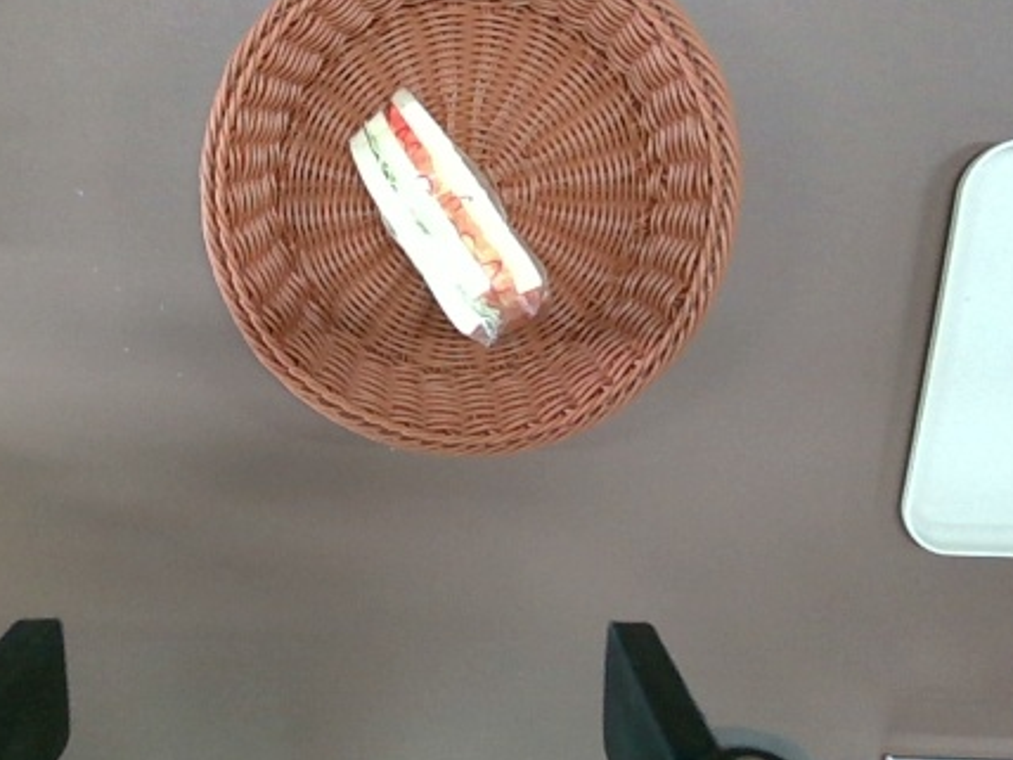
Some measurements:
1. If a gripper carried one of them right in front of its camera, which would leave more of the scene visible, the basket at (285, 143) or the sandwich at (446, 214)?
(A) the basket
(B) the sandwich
(B) the sandwich
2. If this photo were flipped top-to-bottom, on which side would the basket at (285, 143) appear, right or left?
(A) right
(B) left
(B) left
